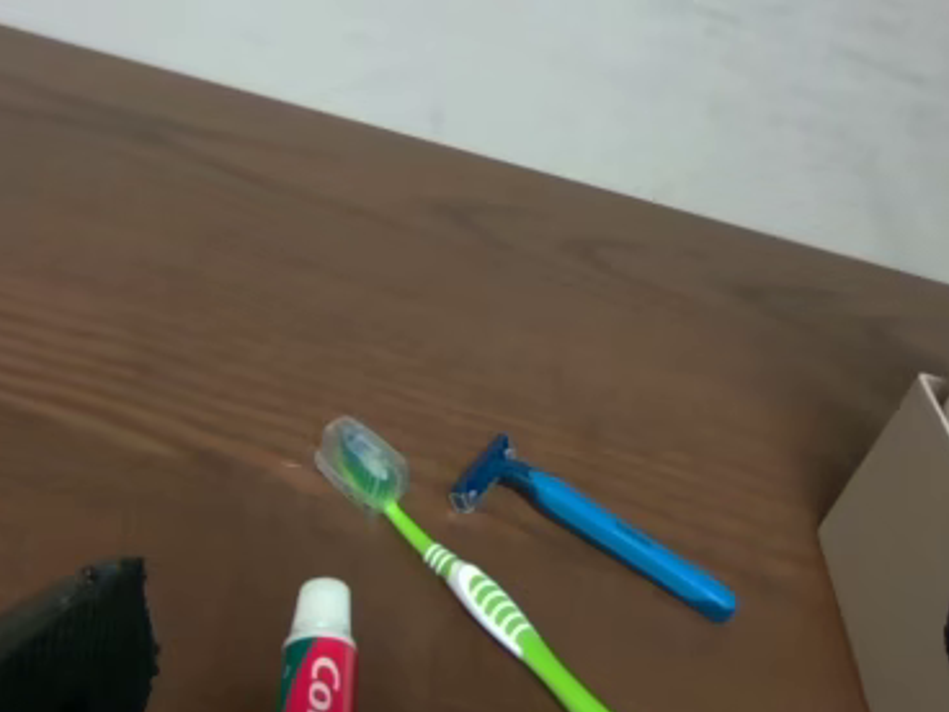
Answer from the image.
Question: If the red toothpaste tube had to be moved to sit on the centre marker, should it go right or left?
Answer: right

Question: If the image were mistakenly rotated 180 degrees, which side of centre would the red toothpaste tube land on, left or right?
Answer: right

